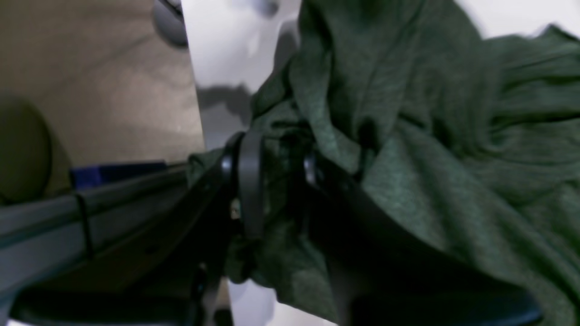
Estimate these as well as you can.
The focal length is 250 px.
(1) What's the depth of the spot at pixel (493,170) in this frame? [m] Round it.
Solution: About 0.13 m from the camera.
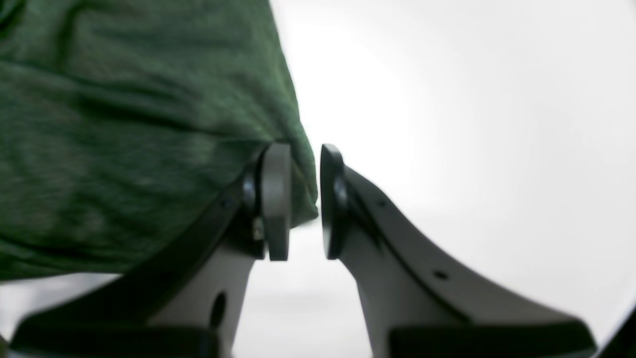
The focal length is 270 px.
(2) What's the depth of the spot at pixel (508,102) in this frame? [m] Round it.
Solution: About 0.21 m from the camera.
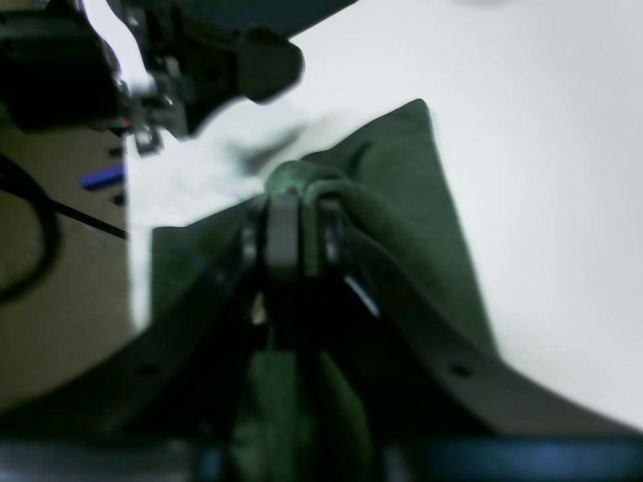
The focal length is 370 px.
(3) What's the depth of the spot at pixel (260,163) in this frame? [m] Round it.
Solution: About 0.29 m from the camera.
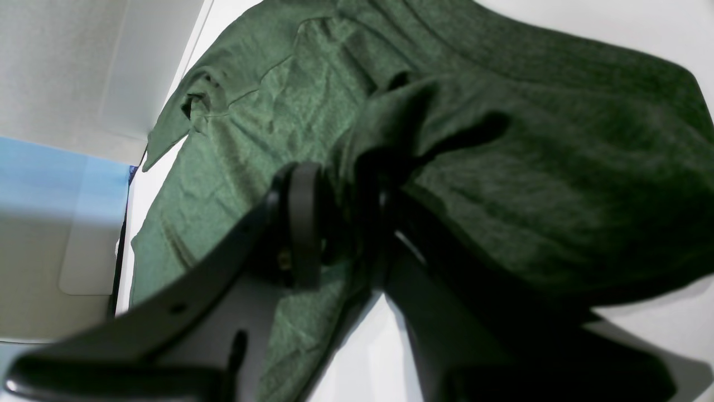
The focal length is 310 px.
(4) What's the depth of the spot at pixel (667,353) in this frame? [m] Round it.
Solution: About 0.06 m from the camera.
